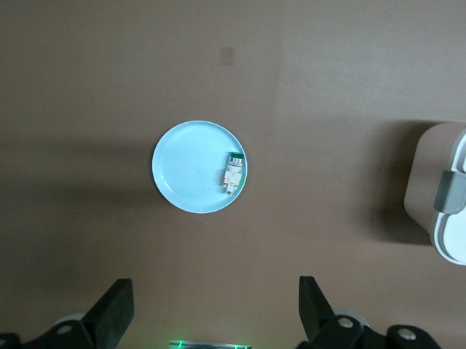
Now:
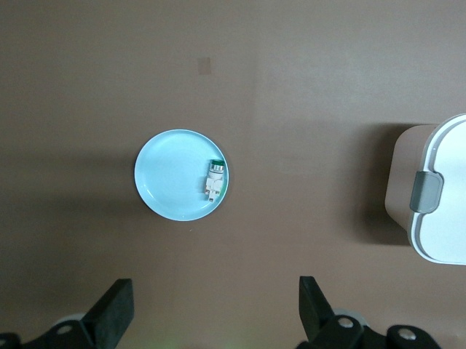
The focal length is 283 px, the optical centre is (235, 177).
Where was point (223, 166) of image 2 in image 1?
[242, 159]
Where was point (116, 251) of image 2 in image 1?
[131, 241]
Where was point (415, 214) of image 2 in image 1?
[440, 214]
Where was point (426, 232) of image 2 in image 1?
[450, 232]
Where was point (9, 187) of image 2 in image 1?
[26, 174]
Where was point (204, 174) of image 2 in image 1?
[223, 167]
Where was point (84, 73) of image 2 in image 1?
[104, 60]
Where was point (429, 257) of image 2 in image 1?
[452, 257]
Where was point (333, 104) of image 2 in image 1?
[357, 99]
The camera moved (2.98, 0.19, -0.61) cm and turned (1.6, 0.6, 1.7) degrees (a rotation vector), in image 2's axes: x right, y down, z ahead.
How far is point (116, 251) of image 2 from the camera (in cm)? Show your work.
Same point in image 1: (131, 241)
Lens distortion: small
Corrected for the turn = (131, 241) rotated by (-1.6, -0.6, -1.7) degrees = (129, 253)
Shift in x = 129 - 116 = 13 px
Pixels from centre = 129 - 235 = -106 px
Depth = (focal length * move right - pixels from centre * move ahead) / shift = (283 * 2.98 - (-106) * (-0.61)) / 13 = (843.34 - 64.66) / 13 = 778.68 / 13 = 59.9 cm
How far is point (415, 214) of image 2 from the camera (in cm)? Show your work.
Same point in image 1: (440, 214)
Lens distortion: small
Corrected for the turn = (440, 214) rotated by (-1.6, -0.6, -1.7) degrees = (437, 216)
Shift in x = 437 - 415 = 22 px
Pixels from centre = 437 - 235 = 202 px
Depth = (focal length * move right - pixels from centre * move ahead) / shift = (283 * 2.98 - 202 * (-0.61)) / 22 = (843.34 - (-123.22)) / 22 = 966.56 / 22 = 43.9 cm
